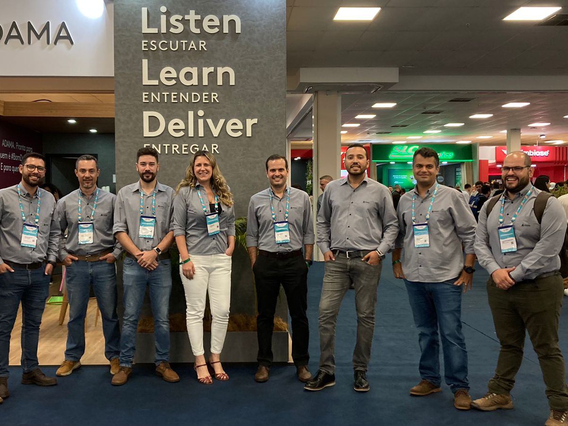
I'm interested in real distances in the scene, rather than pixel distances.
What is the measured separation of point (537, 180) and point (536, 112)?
8.34 m

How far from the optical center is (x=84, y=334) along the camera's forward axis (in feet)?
12.3

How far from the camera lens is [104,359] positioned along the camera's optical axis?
416 cm

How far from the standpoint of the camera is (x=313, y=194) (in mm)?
9954

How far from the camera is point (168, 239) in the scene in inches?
144

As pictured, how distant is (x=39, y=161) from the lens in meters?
3.48

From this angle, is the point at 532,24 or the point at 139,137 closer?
the point at 139,137

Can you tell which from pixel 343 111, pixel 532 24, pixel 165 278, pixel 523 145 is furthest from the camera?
pixel 523 145

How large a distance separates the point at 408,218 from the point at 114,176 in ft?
21.7

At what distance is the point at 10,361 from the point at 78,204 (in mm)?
1515

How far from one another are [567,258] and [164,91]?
121 inches

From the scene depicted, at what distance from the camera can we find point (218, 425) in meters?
2.93

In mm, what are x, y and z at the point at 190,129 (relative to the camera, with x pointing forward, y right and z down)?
(4062, -767, -681)

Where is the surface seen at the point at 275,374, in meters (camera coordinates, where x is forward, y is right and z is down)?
(3.84, -0.07, 1.23)

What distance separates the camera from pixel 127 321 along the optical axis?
145 inches

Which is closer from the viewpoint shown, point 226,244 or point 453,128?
point 226,244

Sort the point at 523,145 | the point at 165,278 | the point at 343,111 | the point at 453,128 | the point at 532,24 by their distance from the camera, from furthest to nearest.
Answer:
1. the point at 523,145
2. the point at 453,128
3. the point at 343,111
4. the point at 532,24
5. the point at 165,278

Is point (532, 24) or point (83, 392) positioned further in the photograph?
point (532, 24)

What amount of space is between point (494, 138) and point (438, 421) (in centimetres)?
1927

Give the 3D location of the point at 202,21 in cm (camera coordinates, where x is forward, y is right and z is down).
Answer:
(407, -67, -156)

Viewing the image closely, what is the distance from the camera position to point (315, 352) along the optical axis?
4.40 metres

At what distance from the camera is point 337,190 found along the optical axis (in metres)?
3.61

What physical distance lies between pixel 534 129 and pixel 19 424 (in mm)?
17974
